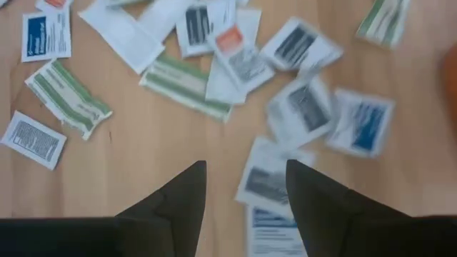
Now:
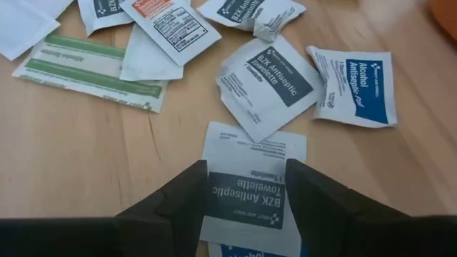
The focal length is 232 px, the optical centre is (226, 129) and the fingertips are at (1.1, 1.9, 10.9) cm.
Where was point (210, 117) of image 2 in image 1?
[258, 131]
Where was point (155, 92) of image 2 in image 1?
[225, 108]
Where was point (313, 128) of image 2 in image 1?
[321, 149]
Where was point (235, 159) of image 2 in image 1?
[269, 161]
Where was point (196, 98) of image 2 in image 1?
[251, 117]
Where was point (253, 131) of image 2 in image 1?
[283, 146]
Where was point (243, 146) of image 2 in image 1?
[275, 155]
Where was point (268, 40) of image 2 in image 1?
[307, 80]
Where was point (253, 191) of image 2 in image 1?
[276, 182]
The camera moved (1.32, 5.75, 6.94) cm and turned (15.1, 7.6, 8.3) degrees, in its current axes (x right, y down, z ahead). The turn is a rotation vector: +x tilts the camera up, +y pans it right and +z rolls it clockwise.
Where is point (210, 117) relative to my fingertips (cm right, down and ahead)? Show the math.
In image 1: (258, 131)
Lens distortion: small
With the camera's turn undone = (258, 131) rotated by (-15.1, -7.6, -8.3) degrees = (232, 191)
Disparity in y = 191 - 117 = 74 px
Pixels from centre = 191 - 129 = 62 px
Depth = (focal length * move down - pixels from centre * move ahead) / disparity = (232 * 5.75 - 62 * 6.94) / 74 = (1334 - 430.28) / 74 = 903.72 / 74 = 12.2 cm
Right of the camera = (x - centre x) * depth / focal length = (210 - 226) * 12.2 / 232 = -0.8 cm
Down from the camera = (y - centre y) * depth / focal length = (117 - 129) * 12.2 / 232 = -0.6 cm
Offset = (right, down, depth) - fingertips = (-0.8, -0.6, 12.2) - (1.1, 1.9, 10.9) = (-1.9, -2.5, 1.3) cm
Between the fingers? no
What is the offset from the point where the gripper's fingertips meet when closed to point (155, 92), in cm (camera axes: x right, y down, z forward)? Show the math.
In image 1: (225, 108)
Lens distortion: small
With the camera's turn undone = (225, 108) rotated by (-15.1, -7.6, -8.3) degrees = (195, 172)
Disparity in y = 172 - 92 = 80 px
Pixels from centre = 172 - 129 = 43 px
Depth = (focal length * move down - pixels from centre * move ahead) / disparity = (232 * 5.75 - 43 * 6.94) / 80 = (1334 - 298.42) / 80 = 1035.58 / 80 = 12.9 cm
Right of the camera = (x - centre x) * depth / focal length = (155 - 226) * 12.9 / 232 = -3.9 cm
Down from the camera = (y - centre y) * depth / focal length = (92 - 129) * 12.9 / 232 = -2.1 cm
Offset = (right, down, depth) - fingertips = (-3.9, -2.1, 12.9) - (1.1, 1.9, 10.9) = (-5.0, -4.0, 2.0) cm
Between the fingers? no
